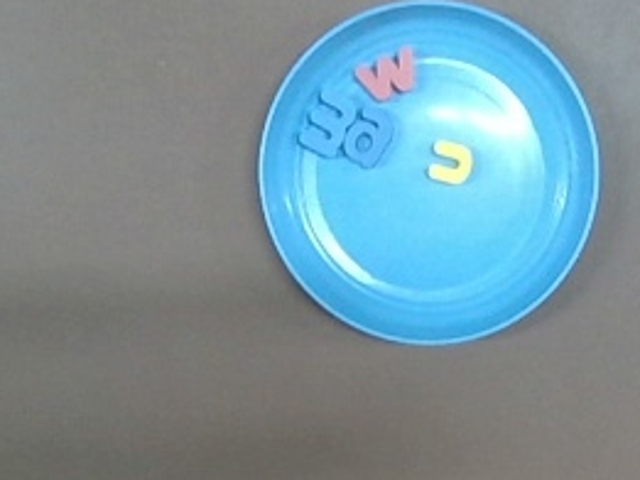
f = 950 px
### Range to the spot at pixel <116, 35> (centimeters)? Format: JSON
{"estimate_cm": 60.1}

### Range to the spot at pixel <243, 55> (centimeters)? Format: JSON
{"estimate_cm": 59.0}

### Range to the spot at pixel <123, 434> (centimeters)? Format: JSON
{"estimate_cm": 62.6}

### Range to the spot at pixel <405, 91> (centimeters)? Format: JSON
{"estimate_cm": 57.0}

